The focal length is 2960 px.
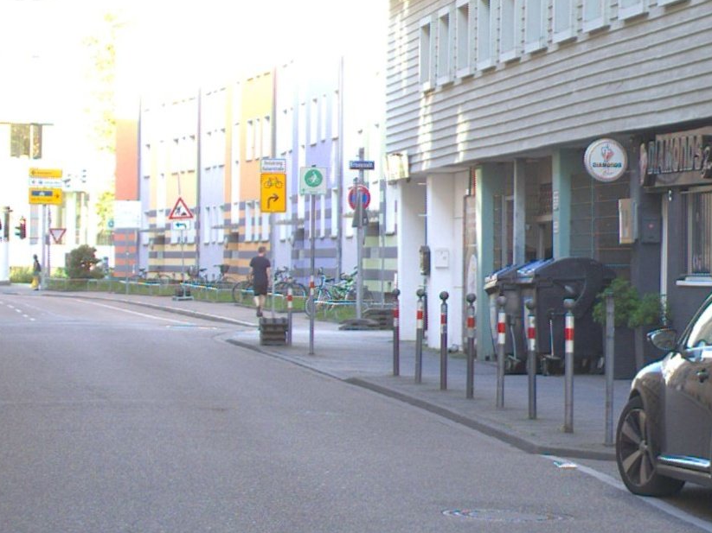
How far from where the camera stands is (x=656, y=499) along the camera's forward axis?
61.8 ft

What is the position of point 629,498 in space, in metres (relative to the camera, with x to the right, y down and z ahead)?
(1.77, 1.49, 19.15)

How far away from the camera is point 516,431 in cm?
2585

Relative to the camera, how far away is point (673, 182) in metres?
34.2

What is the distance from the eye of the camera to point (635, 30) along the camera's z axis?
35220 millimetres

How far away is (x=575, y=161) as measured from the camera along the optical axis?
3962 cm

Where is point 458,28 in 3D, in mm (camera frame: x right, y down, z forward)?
(1683, -3871, 48387)

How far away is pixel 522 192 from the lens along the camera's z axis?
148 feet

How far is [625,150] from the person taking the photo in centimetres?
3475

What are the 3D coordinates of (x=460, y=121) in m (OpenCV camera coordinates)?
(1.70, -2.35, 48.40)

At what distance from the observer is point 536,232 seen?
147 ft

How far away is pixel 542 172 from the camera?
4308 cm
